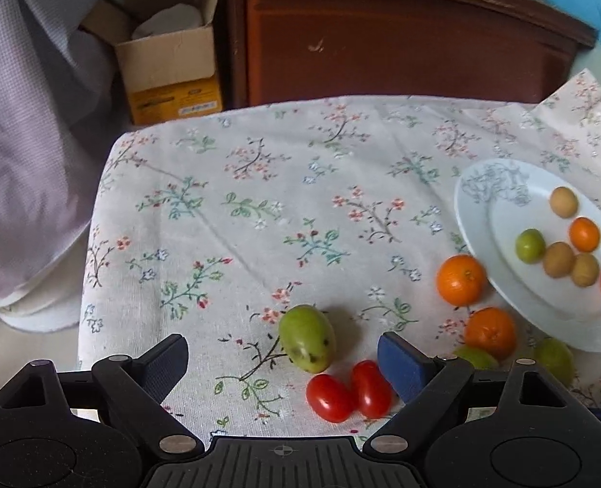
The actual distance between the spot at (346, 302) and the spot at (316, 21) is close to 24.7 cm.
The actual distance between the dark wooden cabinet @ (380, 39) and the green fruit @ (308, 339) is close to 29.3 cm.
The actual distance between the cardboard box @ (168, 59) and the spot at (586, 172) is close to 53.6 cm.
The actual distance between the spot at (45, 331) and the tomatoes @ (331, 399) is close to 57.5 cm.
The actual distance between the spot at (542, 394) and the spot at (205, 402) is close to 15.3 cm.
Of the green fruit @ (308, 339) and the spot at (346, 302), the one sitting further away is the spot at (346, 302).
Between the dark wooden cabinet @ (380, 39) and the cardboard box @ (168, 59), the one that lies farther from the camera is the cardboard box.
